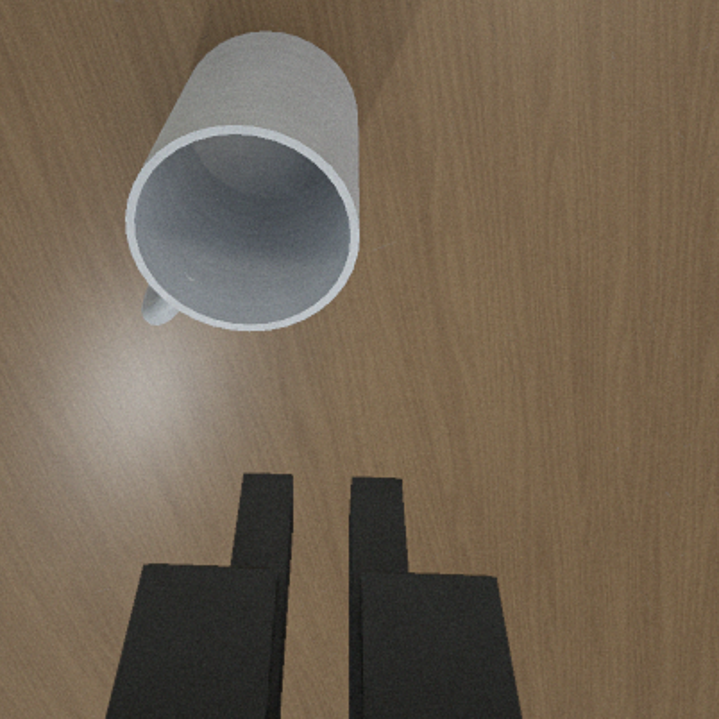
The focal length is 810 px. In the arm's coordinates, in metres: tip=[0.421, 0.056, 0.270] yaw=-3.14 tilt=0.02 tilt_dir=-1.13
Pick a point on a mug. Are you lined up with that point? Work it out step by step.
Mug: pixel (251, 195)
Where the gripper would land: (341, 48)
Error right in the image ≈ -0.040 m
Error up in the image ≈ -0.069 m
Image right, in the arm's axes = (cos(yaw), sin(yaw)) = (cos(-3.14), sin(-3.14)) = (-1.000, -0.002)
Image up, in the arm's axes = (-sin(yaw), cos(yaw)) = (0.002, -1.000)
Move = error right · image right + error up · image up = -0.040 · (-1.000, -0.002) + (-0.069) · (0.002, -1.000) = (0.040, 0.069) m
Target = tip + move = (0.421, 0.056) + (0.040, 0.069) = (0.461, 0.125) m
Length of the move = √(0.040² + 0.069²) = 0.080 m
Lined up (within 0.02 m)? 0.080 ≥ 0.02, so no
